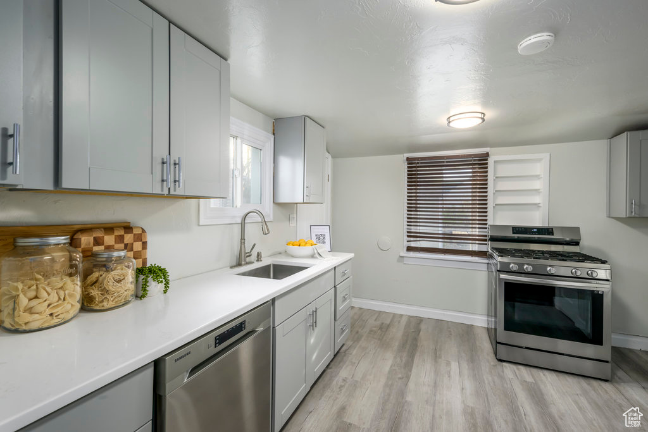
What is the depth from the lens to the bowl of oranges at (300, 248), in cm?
260.9
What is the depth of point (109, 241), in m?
1.373
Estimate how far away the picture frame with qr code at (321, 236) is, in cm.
317.8
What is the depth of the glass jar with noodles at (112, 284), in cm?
120.9
